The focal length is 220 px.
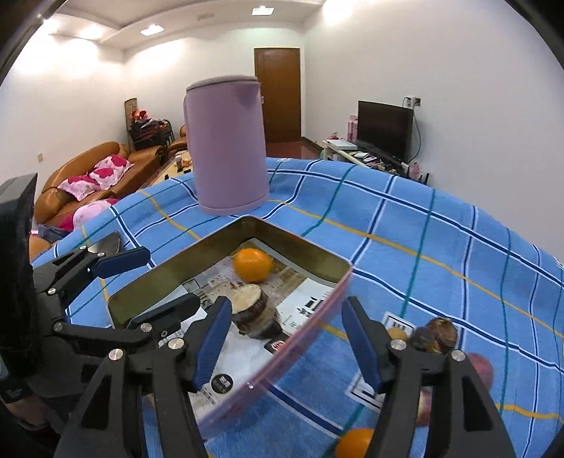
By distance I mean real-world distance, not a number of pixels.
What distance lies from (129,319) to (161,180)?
165.4cm

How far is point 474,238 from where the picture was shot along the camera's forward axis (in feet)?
0.765

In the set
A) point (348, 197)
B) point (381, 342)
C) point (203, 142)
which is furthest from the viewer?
point (348, 197)

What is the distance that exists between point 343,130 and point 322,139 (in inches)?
31.08

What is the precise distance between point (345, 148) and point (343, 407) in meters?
2.224

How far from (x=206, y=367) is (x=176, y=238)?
27.2 centimetres

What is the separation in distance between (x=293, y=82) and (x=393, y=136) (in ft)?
10.053

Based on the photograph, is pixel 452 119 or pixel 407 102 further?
pixel 407 102

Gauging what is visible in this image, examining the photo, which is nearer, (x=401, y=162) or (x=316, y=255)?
(x=316, y=255)

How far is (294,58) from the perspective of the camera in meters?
3.336

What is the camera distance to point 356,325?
0.089 metres

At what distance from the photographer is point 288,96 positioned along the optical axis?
3755 millimetres

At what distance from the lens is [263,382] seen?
123 mm

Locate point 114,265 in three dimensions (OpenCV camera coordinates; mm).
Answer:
(-143, 28, 145)

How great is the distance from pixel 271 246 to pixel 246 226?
0.040m

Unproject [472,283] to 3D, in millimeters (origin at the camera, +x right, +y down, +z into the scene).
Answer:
(256, 67, 204)

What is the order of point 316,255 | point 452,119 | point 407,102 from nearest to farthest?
1. point 316,255
2. point 452,119
3. point 407,102

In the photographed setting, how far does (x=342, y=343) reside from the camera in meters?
0.171

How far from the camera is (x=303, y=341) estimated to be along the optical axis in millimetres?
149

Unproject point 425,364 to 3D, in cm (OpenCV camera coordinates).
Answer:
(5.5, 5.0, 5.8)

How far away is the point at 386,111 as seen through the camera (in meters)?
1.511

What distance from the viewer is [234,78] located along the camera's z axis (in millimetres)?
258
